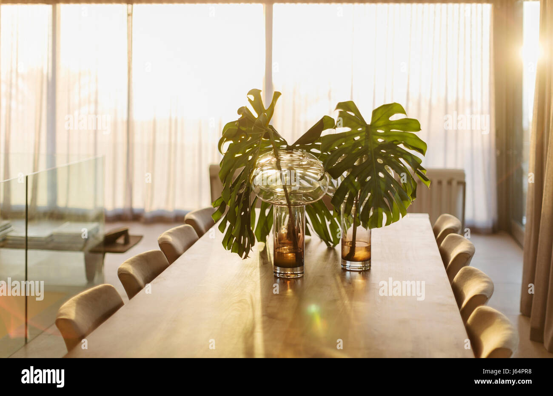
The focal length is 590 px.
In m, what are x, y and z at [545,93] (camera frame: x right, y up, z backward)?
(1.57, 0.61, -3.43)

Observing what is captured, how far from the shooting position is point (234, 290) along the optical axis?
1.99 meters

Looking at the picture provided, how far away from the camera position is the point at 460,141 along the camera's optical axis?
6039 millimetres

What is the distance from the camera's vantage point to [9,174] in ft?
14.4

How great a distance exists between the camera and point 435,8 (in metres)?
5.90

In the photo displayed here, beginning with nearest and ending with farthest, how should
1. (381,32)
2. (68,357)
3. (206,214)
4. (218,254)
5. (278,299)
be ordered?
(68,357), (278,299), (218,254), (206,214), (381,32)

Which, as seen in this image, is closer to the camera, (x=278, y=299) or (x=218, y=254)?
(x=278, y=299)

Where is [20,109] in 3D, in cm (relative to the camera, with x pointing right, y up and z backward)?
(-280, 96, -645)

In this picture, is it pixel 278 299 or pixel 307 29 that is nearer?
pixel 278 299

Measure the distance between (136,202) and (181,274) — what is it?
14.7ft

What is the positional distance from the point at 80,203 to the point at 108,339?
2461mm

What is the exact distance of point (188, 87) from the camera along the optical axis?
6312 millimetres

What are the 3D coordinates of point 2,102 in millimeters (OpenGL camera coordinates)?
(-2999, 1038, -6445)

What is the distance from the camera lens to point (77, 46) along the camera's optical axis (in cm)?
635

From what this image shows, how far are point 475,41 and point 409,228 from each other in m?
3.63

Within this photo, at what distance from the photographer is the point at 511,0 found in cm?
575

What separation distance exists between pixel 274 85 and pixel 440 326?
4874 mm

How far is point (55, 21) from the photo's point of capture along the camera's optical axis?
20.9 ft

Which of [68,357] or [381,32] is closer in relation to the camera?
[68,357]

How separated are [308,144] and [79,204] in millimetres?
2114

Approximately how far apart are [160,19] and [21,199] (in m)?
3.64

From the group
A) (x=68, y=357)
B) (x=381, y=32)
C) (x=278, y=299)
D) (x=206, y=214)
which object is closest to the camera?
(x=68, y=357)
